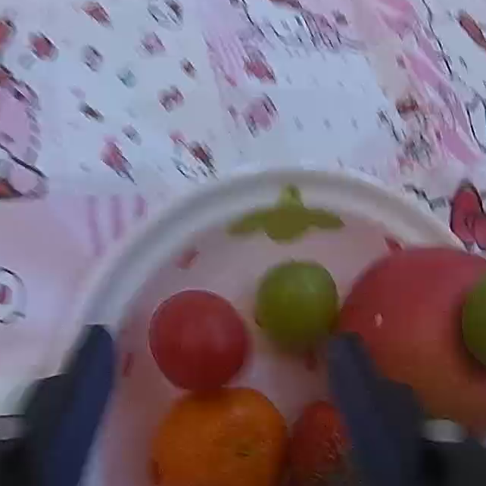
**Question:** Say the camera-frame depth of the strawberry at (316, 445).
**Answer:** 12.9 centimeters

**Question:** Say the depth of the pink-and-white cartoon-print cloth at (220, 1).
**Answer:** 22.6 centimeters

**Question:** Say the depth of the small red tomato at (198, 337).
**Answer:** 12.6 centimeters

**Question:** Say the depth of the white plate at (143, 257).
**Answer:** 15.6 centimeters

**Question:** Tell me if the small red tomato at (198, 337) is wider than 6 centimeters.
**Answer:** no

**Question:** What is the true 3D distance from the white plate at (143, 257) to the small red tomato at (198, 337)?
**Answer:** 4.1 centimeters

